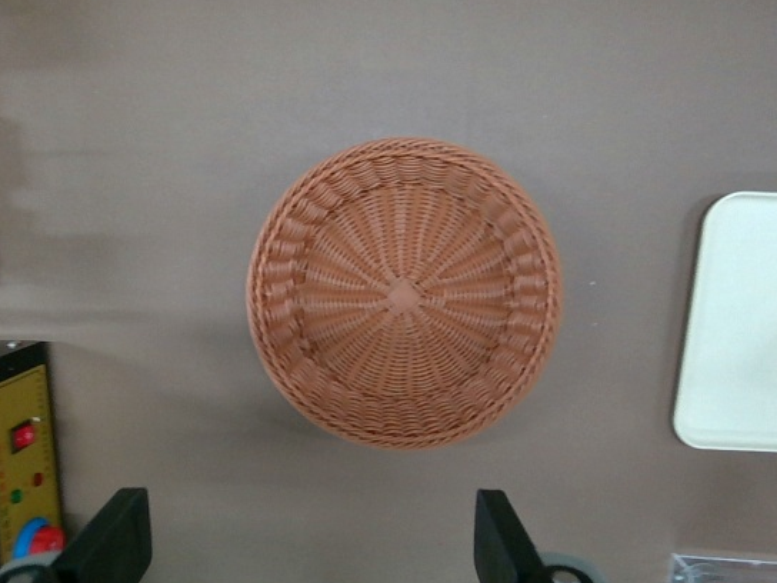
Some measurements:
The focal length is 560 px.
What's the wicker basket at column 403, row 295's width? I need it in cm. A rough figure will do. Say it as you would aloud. twenty-nine centimetres
